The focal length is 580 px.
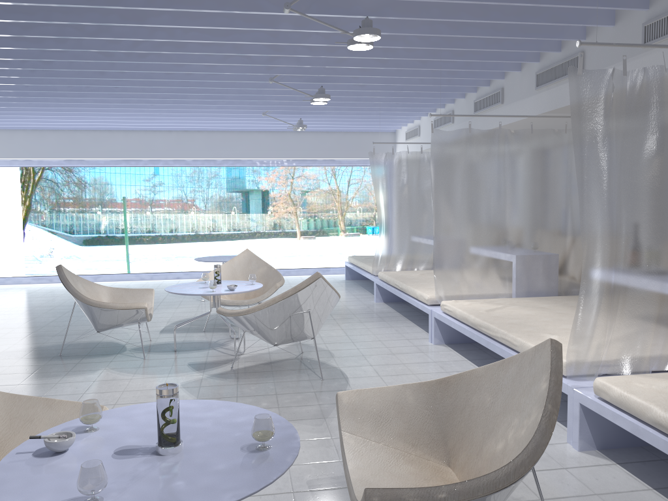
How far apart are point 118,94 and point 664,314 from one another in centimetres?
589

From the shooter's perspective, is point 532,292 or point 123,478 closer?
point 123,478

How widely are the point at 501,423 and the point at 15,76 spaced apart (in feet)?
17.8

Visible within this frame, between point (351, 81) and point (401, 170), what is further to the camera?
point (401, 170)

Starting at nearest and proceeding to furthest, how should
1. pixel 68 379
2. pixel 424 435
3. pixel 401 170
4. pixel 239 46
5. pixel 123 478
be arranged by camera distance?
1. pixel 123 478
2. pixel 424 435
3. pixel 68 379
4. pixel 239 46
5. pixel 401 170

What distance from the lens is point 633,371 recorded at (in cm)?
286

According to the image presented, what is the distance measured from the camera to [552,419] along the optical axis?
1.71 metres

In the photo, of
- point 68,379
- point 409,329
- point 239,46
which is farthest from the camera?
point 409,329

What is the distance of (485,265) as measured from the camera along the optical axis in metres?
5.07

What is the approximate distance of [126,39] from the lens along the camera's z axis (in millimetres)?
4264

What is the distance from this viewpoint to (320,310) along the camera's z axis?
4.22 m

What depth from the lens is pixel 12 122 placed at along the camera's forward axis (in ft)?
27.4

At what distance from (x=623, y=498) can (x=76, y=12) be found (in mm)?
4177

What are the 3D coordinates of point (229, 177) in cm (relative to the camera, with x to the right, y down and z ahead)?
(-204, -144, 1134)

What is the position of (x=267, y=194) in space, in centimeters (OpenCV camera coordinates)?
(-131, -111, 1147)

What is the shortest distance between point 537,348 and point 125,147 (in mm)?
8583

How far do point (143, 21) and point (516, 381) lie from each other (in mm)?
3375

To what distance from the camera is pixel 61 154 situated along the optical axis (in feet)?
30.1

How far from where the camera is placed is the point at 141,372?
4.29 m

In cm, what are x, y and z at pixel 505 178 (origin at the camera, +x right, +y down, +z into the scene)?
(150, -63, 506)

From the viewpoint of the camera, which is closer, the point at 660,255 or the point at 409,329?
the point at 660,255

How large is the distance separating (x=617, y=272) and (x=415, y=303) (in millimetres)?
2711

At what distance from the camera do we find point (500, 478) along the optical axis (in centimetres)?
155
